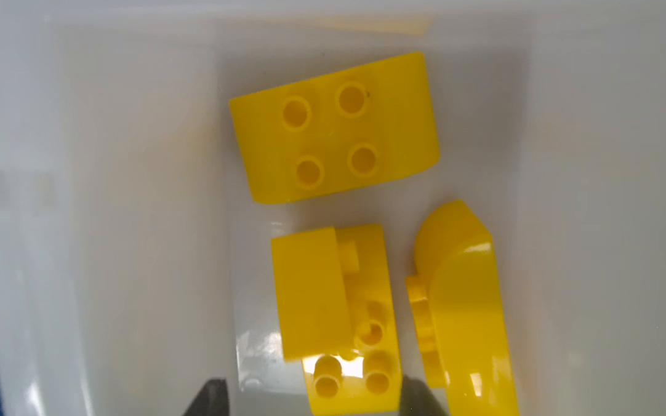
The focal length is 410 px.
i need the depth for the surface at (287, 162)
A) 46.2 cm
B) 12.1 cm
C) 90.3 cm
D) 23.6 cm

B

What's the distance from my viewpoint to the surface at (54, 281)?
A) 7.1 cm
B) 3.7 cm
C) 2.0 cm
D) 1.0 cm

A

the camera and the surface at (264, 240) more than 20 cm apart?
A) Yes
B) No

B

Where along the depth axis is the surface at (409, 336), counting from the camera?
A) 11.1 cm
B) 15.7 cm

B

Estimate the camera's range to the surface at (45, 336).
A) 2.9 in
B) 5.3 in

A

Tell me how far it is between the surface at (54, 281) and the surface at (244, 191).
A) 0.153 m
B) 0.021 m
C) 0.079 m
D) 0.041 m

C

